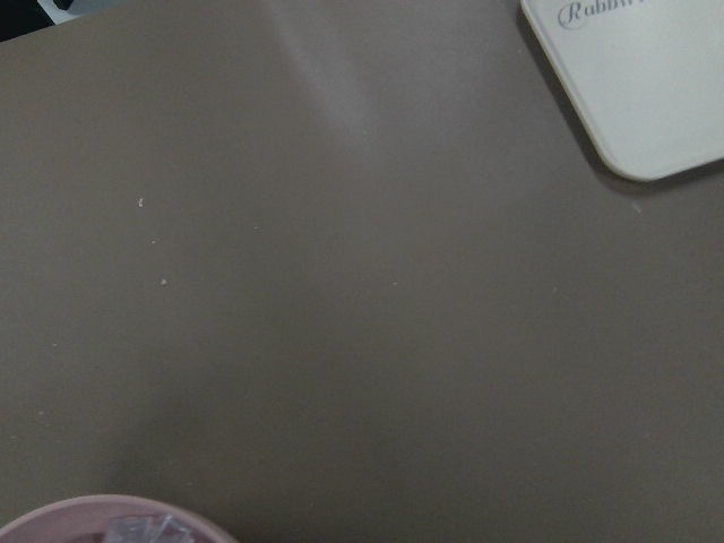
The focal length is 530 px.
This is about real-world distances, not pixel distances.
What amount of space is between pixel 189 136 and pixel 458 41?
0.808 feet

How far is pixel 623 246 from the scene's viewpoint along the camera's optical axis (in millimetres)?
403

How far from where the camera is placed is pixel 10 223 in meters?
0.42

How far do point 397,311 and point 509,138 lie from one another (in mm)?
173

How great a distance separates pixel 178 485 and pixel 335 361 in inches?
5.37

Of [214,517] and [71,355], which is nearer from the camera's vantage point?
[214,517]

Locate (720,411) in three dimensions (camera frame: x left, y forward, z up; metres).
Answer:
(-0.250, 0.366, -0.096)

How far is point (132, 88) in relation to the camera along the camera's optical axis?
17.92 inches

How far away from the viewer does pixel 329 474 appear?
0.36 metres

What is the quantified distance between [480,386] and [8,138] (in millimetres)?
436

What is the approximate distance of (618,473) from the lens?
35.6 cm

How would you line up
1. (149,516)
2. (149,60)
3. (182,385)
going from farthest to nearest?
(149,60), (182,385), (149,516)

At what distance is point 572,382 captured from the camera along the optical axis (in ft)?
1.23

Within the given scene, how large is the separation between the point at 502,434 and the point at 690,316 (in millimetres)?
166

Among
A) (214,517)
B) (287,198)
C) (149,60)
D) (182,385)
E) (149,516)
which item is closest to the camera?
(149,516)

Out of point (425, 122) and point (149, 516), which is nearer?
point (149, 516)

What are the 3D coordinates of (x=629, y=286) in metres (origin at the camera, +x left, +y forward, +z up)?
(-0.200, 0.393, -0.009)

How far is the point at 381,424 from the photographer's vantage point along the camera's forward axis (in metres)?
0.37

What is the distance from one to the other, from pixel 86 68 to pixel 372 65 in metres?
0.25

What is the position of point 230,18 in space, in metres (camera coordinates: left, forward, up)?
(0.119, 0.474, 0.231)

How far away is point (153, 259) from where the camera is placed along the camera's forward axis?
40.9cm

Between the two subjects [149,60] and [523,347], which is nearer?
[523,347]

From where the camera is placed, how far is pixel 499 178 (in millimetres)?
422
